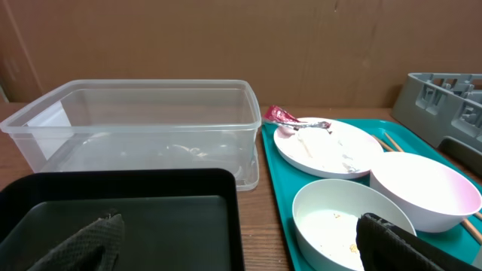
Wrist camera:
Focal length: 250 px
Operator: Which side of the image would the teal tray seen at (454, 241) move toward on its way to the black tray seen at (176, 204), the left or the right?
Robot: Left
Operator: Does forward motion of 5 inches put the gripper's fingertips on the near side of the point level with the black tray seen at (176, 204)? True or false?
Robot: True
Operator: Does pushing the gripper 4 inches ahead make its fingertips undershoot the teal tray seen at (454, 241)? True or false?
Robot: True
